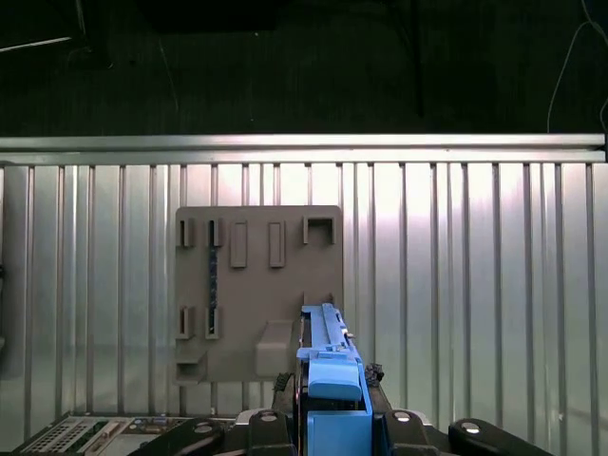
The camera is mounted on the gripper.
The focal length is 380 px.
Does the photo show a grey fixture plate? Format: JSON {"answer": true}
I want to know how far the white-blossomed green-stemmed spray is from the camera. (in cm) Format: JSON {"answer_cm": null}
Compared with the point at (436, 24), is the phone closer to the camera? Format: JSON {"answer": null}
